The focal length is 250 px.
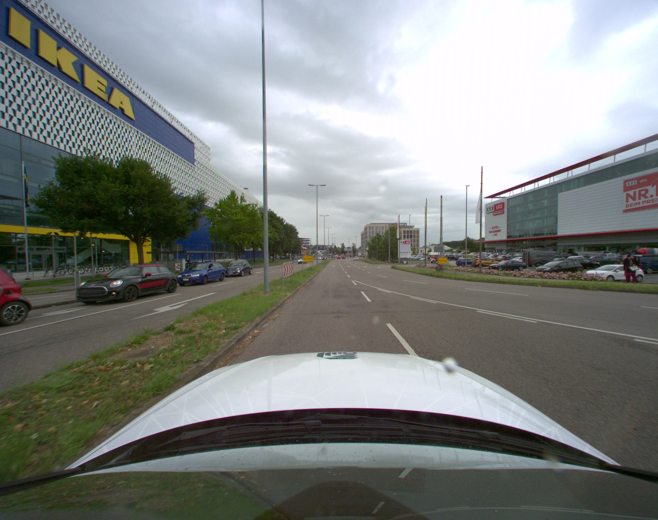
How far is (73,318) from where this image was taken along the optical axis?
6.96 meters

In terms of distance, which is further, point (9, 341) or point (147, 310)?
point (147, 310)

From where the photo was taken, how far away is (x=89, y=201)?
58.7ft

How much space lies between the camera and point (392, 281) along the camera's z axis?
18.0m

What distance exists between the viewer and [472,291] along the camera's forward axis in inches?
468

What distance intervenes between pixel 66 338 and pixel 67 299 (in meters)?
8.83

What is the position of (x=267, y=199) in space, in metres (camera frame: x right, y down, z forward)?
(-2.64, -2.30, 9.80)

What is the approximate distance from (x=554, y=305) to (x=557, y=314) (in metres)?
1.59

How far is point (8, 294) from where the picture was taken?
6.05 metres

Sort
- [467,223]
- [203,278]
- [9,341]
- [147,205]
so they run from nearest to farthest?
[9,341] < [203,278] < [147,205] < [467,223]

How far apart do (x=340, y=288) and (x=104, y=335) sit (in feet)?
31.1

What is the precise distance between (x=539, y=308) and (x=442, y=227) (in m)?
27.3

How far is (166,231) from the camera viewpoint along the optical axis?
82.8 ft

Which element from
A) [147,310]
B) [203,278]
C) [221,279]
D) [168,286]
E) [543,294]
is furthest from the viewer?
[221,279]

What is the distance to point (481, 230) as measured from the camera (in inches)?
983

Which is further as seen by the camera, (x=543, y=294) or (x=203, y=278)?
(x=203, y=278)

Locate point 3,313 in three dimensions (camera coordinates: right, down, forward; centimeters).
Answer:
(-805, 133, 601)

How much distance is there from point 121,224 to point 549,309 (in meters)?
26.6

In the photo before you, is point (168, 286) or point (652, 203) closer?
point (168, 286)

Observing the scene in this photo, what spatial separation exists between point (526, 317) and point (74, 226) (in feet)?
89.2

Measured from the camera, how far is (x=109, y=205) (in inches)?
703

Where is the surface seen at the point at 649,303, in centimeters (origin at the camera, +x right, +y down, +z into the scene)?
(1064, 147, 829)

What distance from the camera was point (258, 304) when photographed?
7.53 meters
